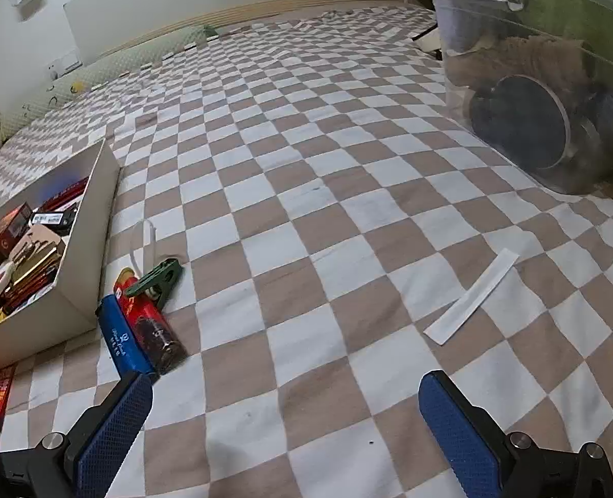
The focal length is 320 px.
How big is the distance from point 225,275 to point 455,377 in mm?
150

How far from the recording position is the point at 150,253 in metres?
0.229

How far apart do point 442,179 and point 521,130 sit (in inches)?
4.66

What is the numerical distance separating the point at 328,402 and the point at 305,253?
100 millimetres

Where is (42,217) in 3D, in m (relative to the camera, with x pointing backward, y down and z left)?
(-0.267, -0.047, 0.299)

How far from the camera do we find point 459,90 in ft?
1.035

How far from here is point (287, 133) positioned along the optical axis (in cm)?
32.9

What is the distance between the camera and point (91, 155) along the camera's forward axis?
1.086 feet

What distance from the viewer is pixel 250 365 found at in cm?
15.4

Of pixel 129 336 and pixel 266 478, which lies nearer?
pixel 266 478

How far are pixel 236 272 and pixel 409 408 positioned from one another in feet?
0.439

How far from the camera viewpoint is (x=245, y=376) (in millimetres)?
150

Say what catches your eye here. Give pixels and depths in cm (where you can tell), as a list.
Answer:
- green clip (159,281): 19.0 cm
- clear plastic bin (591,84)
- red tube (152,324): 16.4 cm
- blue box (121,340): 16.7 cm
- tray (80,278): 18.6 cm
- white paper strip (474,299): 15.6 cm

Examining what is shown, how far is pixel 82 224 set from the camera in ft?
0.694

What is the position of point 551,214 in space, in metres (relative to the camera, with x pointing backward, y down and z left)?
(-0.204, -0.035, -0.204)

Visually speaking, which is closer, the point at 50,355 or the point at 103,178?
the point at 50,355

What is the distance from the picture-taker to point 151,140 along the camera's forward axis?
0.396 m

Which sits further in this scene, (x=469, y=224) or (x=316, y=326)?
(x=469, y=224)
